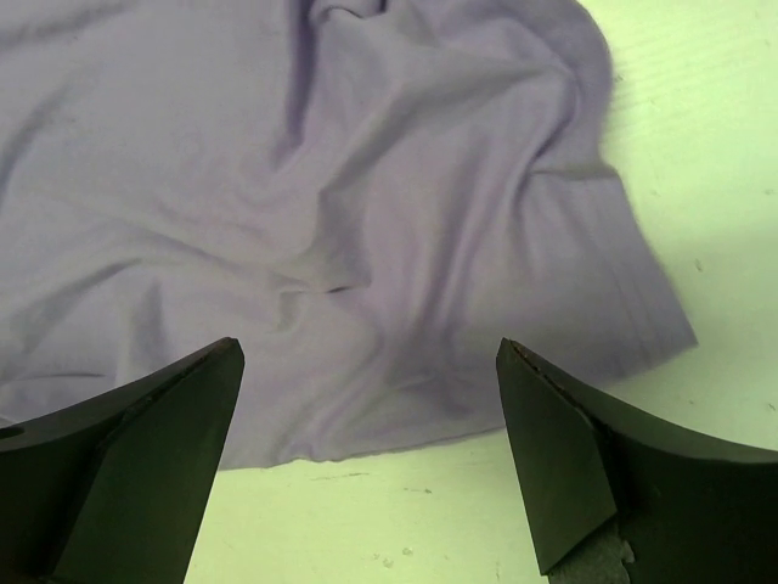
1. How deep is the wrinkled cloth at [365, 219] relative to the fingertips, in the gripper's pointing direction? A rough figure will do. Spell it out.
Ten centimetres
